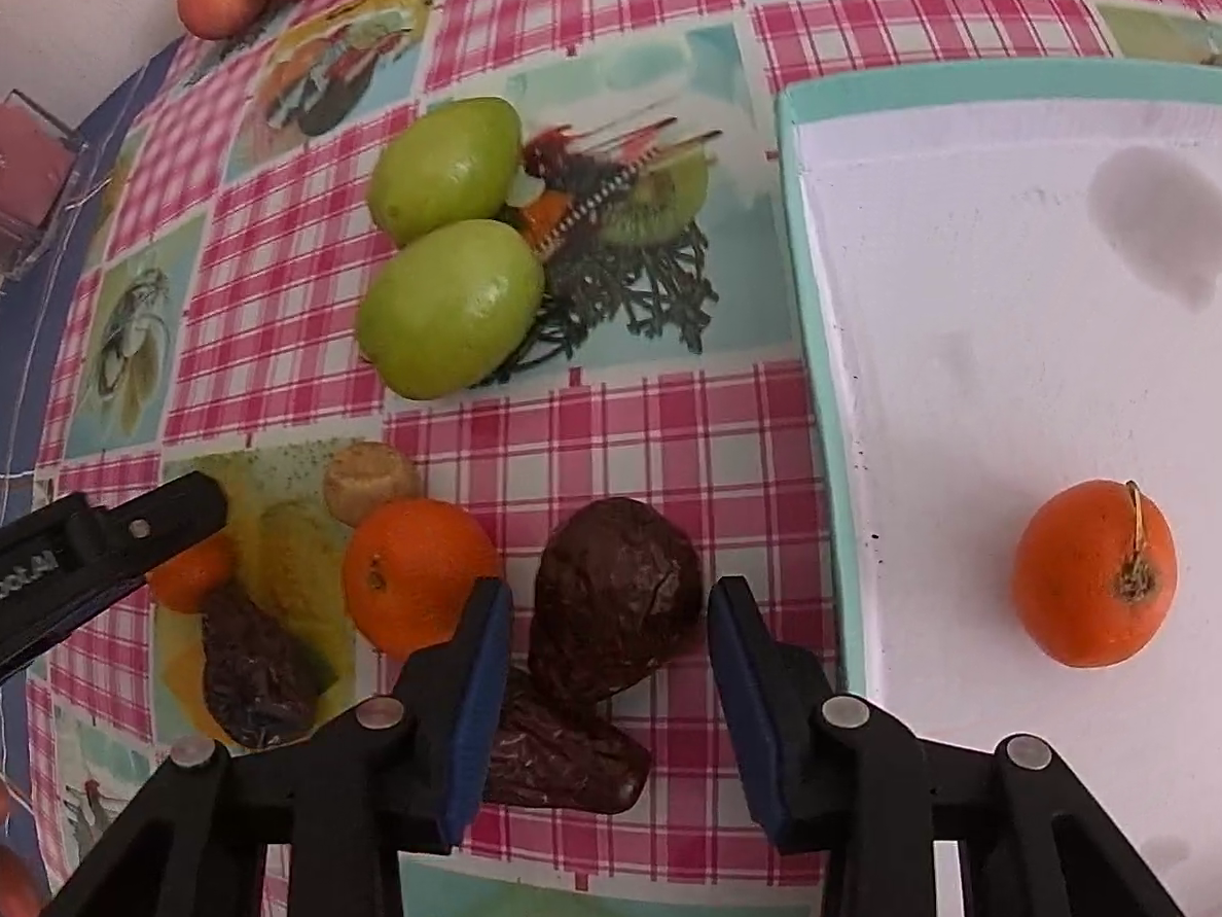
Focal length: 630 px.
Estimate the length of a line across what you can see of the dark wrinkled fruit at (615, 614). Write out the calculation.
Physical size ~ 4.0 cm
Opposite edges: (615, 498), (615, 693)
Size in pixels = 693 - 498 = 195 px
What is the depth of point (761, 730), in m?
0.08
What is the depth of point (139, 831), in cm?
4.7
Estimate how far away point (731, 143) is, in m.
0.16
